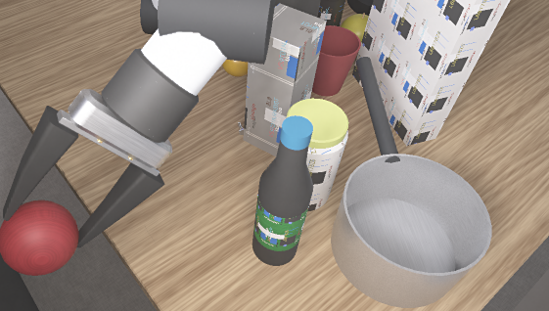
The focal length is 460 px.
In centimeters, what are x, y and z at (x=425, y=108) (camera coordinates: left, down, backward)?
(-21.7, -7.0, -70.0)

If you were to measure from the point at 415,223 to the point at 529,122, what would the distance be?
32.1 centimetres

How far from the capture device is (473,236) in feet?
1.960

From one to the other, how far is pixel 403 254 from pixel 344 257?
0.094 meters

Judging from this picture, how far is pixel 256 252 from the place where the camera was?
60.2cm

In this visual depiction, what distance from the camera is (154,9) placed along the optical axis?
2.363 ft

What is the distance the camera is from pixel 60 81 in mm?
787

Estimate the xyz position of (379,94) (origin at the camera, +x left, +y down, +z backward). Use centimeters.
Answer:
(-14.6, -8.7, -67.0)

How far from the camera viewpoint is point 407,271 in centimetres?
51.6

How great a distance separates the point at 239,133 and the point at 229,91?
0.107m

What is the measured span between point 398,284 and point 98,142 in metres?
0.365

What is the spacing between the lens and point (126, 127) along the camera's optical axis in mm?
389

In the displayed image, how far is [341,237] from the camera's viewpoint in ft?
1.913

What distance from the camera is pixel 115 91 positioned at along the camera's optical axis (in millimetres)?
372

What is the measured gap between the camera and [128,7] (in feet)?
3.119

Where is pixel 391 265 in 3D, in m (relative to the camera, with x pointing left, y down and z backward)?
(-0.126, 0.119, -0.520)

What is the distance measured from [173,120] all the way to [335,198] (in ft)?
1.160

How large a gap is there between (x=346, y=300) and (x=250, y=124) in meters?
0.285
